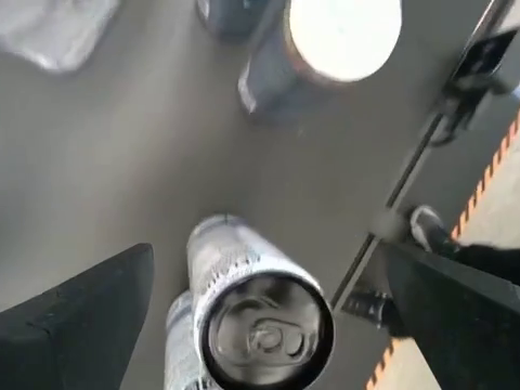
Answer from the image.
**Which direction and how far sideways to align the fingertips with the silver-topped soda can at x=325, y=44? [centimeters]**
About 2.8 cm to the right, I think.

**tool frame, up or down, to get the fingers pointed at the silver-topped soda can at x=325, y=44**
Go up.

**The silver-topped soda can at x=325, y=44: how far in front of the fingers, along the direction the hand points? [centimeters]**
6.8 cm from the fingertips.

